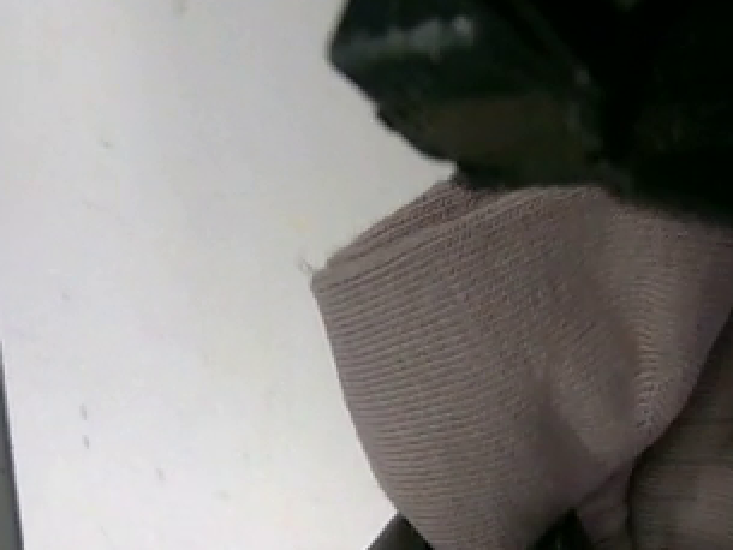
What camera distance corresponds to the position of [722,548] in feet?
0.415

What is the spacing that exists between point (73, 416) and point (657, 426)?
17.2 centimetres

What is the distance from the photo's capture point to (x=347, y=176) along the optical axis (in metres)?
0.178

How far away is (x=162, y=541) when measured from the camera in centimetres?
23.4

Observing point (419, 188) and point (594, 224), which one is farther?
point (419, 188)

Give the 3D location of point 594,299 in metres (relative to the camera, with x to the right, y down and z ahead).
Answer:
(0.027, 0.003, 0.109)

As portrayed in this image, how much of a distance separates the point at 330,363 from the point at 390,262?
8.1cm

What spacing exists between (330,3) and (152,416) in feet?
0.346

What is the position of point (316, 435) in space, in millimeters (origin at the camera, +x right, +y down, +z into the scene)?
(-10, 33, 194)

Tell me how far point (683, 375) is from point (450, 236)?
3.4cm

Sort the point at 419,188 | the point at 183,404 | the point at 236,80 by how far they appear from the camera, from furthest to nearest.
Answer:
the point at 183,404 → the point at 236,80 → the point at 419,188

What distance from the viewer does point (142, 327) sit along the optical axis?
0.223 metres

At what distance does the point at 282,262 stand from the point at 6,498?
0.445ft

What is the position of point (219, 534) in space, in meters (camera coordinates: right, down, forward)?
(-0.033, 0.060, 0.220)

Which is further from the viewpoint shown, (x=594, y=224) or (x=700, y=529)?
(x=700, y=529)

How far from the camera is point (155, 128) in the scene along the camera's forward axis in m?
0.208

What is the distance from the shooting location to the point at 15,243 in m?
0.248

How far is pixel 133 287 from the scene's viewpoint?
0.729ft

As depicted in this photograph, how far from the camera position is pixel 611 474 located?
125 millimetres

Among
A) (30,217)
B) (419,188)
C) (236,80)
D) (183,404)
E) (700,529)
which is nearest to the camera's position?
(700,529)

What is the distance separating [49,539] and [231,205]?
0.408ft

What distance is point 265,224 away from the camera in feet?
0.632

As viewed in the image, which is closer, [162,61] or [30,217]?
[162,61]
